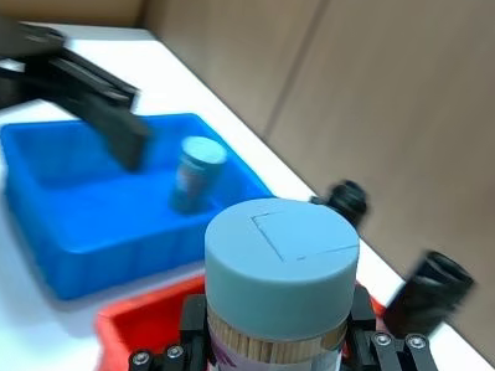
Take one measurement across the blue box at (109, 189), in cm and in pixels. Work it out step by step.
Physical size ≈ 23.2 cm
Endpoints: (15, 219), (233, 152)
Size in pixels = √((233 - 15)² + (219 - 152)²) = 228 px
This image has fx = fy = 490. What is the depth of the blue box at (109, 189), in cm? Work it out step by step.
Distance from the camera = focal length × physical size / size in pixels = 490 × 23.2 / 228 = 49.9 cm
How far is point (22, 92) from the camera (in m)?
0.193
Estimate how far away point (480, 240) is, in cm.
54.0
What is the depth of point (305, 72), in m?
0.688
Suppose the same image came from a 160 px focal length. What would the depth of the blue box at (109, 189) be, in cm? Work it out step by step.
Distance from the camera = focal length × physical size / size in pixels = 160 × 23.2 / 228 = 16.3 cm
